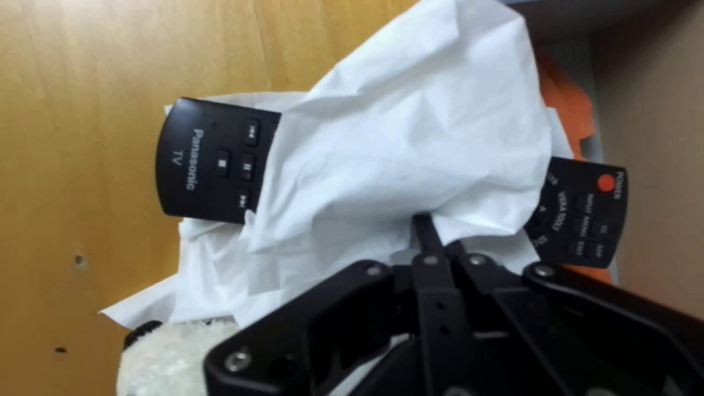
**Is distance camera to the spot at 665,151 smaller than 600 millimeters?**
yes

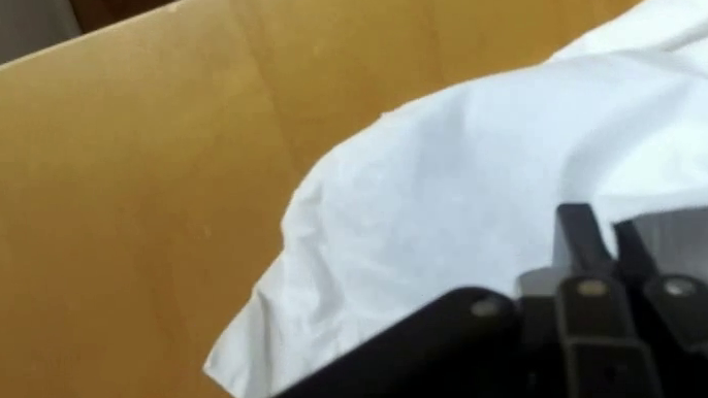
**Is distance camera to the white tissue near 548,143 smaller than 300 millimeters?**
yes

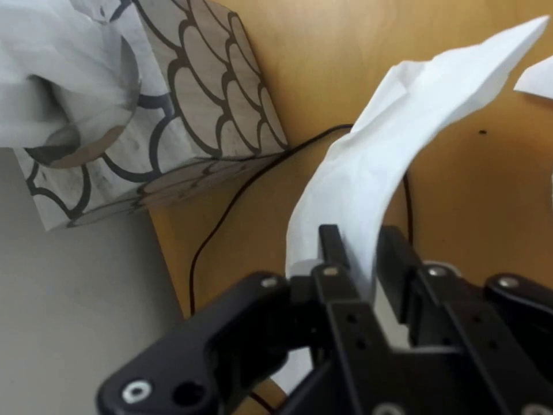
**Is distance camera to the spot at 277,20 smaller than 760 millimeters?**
yes

